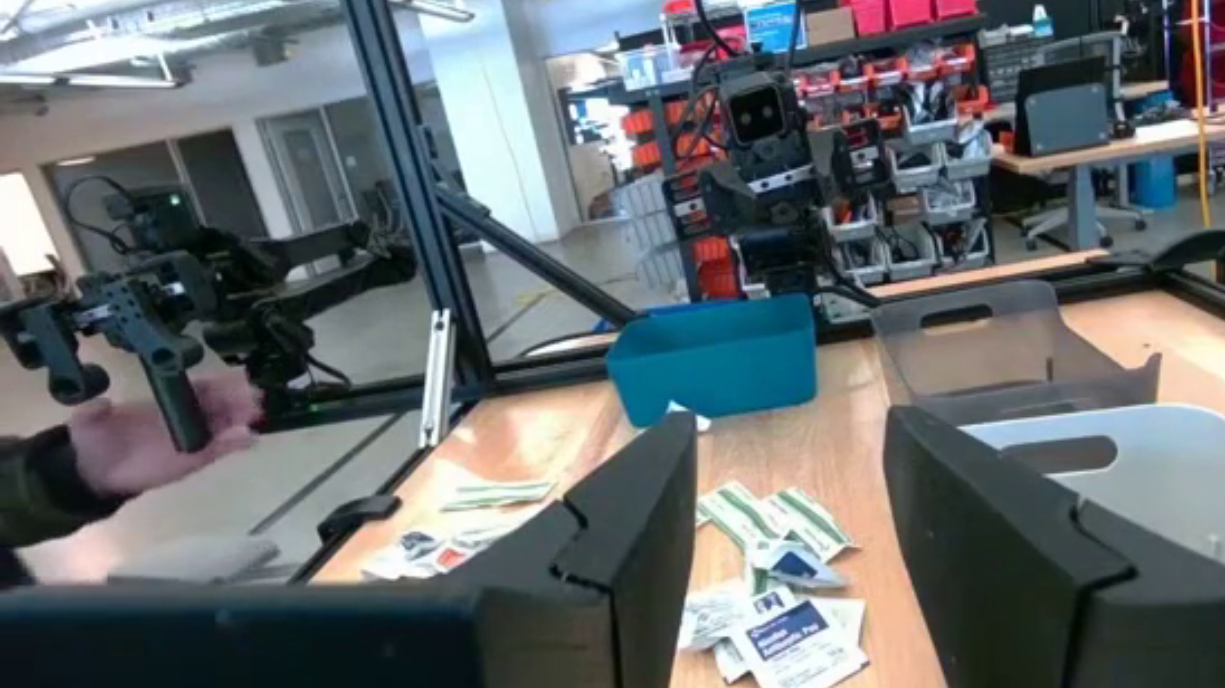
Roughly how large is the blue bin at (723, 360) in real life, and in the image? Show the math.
Physical size ≈ 17.3 cm
Opposite edges: (613, 377), (813, 345)
Apparent size = √((813 - 613)² + (377 - 345)²) = 203 px
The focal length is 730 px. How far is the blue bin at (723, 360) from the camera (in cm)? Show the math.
Distance from the camera = focal length × physical size / apparent size = 730 × 17.3 / 203 = 62.2 cm
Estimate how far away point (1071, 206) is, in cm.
234.4
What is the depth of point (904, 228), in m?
2.233
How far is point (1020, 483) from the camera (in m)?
0.078
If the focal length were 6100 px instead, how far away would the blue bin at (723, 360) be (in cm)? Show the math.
Distance from the camera = focal length × physical size / apparent size = 6100 × 17.3 / 203 = 519.9 cm
